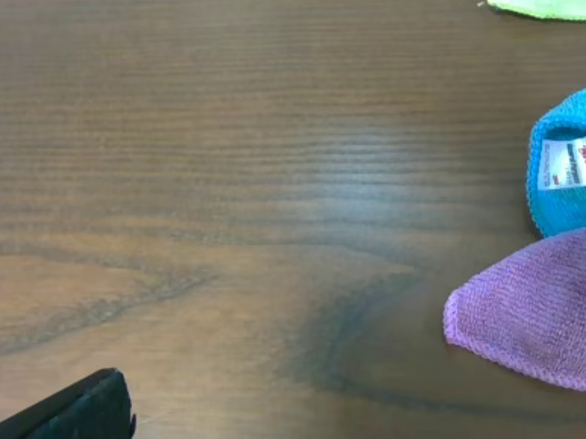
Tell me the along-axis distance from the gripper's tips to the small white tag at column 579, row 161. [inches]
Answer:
4.7
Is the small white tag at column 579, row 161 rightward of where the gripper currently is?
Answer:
yep
